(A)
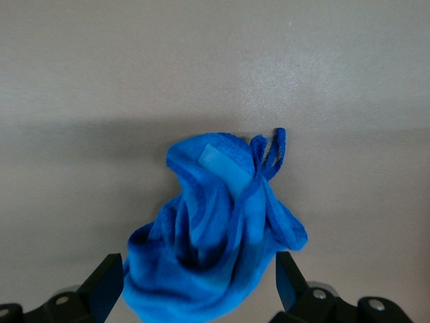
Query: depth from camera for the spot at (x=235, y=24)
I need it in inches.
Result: about 6.5 inches
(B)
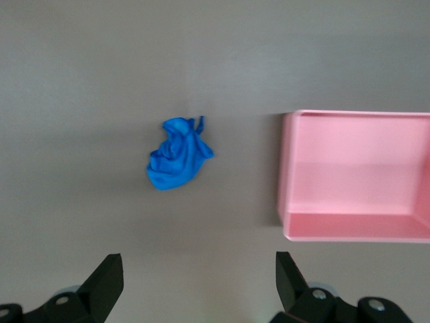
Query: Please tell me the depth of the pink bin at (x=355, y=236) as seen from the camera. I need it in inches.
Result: about 19.5 inches
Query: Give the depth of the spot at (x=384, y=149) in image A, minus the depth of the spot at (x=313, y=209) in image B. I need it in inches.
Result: -15.5 inches
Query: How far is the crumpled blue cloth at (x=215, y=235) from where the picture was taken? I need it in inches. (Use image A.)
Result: about 5.8 inches
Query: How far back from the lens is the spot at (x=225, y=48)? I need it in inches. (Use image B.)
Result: about 19.5 inches
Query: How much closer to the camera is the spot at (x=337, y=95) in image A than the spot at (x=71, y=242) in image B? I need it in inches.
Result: 16.7 inches
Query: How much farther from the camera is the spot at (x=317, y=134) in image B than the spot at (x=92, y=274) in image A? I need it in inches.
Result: 16.1 inches
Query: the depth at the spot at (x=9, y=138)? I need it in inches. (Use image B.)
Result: about 21.2 inches
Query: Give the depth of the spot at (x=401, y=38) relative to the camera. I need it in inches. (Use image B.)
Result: about 19.2 inches
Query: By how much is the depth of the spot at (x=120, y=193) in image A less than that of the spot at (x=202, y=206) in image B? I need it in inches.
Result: 15.3 inches
